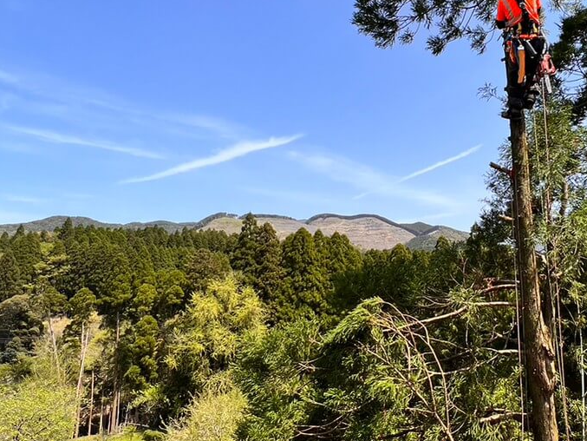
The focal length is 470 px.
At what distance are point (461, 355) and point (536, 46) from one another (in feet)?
10.2

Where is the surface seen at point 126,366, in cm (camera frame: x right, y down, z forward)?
(-830, 791, 2941)

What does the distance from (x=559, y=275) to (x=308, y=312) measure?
11.0 ft

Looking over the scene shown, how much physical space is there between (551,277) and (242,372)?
11.9 feet

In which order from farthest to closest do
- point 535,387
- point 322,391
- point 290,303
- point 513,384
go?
point 290,303 > point 322,391 > point 513,384 > point 535,387

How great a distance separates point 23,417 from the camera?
14822 mm

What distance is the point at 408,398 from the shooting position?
4.04 meters

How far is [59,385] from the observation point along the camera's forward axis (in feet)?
80.7

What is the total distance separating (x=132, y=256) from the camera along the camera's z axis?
4273 centimetres

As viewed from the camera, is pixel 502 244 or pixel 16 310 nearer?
pixel 502 244

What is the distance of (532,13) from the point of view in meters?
3.46

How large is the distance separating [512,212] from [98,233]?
58447 millimetres

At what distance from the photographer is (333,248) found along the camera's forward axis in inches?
1130

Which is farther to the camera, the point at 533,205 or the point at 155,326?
the point at 155,326

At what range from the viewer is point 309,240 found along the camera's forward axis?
1102 inches

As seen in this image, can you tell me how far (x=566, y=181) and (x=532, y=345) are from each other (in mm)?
1508

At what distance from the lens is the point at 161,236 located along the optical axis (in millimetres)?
61446

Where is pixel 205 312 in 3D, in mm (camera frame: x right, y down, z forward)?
(-3606, 4333, 24629)

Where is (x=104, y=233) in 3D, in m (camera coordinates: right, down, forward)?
(-19.03, 1.14, 58.87)

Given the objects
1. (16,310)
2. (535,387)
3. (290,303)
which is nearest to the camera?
(535,387)

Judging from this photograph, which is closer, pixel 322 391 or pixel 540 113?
pixel 540 113

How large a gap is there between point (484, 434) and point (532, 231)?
5.79 feet

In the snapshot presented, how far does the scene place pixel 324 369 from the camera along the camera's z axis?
5115 millimetres
